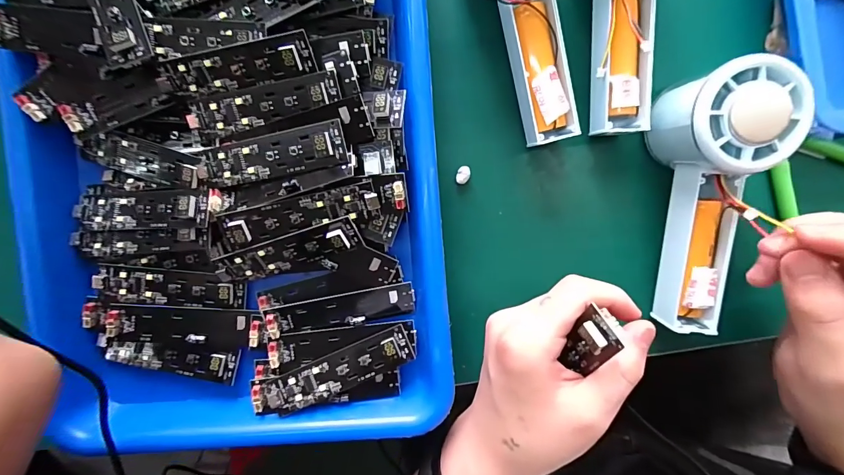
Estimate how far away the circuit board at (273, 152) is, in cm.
22.7
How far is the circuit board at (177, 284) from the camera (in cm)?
25.3
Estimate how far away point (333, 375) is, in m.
0.244
